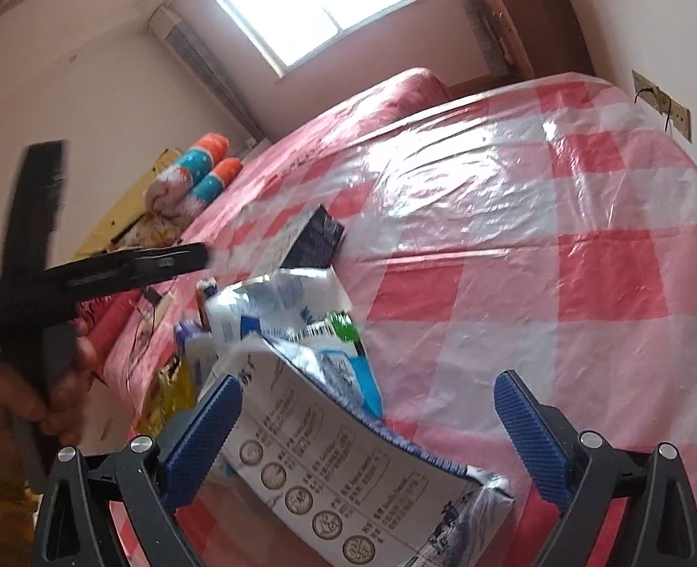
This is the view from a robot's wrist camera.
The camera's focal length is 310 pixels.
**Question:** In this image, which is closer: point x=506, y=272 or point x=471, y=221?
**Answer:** point x=506, y=272

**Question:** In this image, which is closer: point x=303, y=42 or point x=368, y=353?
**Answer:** point x=368, y=353

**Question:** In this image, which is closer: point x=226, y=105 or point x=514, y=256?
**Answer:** point x=514, y=256

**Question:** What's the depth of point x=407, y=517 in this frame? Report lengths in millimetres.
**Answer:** 78

